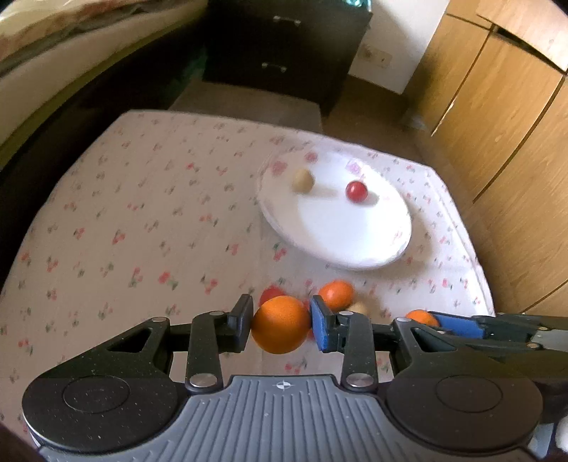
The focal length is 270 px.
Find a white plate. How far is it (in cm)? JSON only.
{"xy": [344, 233], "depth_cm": 29.6}
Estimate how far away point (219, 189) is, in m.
0.297
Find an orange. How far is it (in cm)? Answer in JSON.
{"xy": [280, 324], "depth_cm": 13.3}
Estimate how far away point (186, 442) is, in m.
0.039
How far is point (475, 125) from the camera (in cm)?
73.3
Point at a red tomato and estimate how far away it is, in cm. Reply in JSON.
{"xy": [355, 191], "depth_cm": 31.6}
